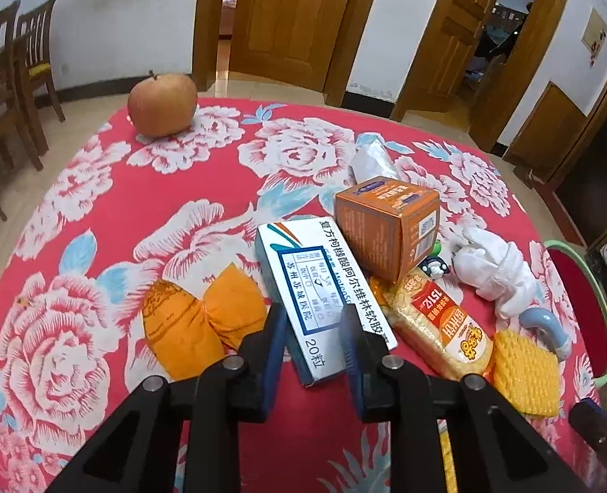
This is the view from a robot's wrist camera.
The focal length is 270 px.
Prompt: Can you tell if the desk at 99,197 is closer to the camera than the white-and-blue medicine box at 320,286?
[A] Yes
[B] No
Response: B

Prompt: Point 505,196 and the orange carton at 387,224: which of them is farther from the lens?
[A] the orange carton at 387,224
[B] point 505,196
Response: B

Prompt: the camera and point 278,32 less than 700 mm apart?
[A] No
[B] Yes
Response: A

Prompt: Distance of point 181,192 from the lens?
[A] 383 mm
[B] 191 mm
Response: B

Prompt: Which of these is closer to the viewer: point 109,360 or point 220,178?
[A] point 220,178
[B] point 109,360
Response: B

